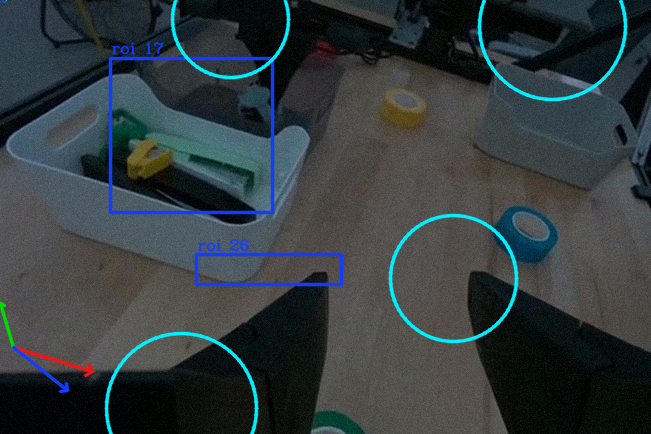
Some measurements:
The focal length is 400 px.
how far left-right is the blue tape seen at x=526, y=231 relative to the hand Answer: Right 167 mm
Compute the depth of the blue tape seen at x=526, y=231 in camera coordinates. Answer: 428 mm
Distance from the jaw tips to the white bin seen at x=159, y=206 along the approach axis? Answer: 163 mm
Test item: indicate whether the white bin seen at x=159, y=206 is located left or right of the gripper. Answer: Left
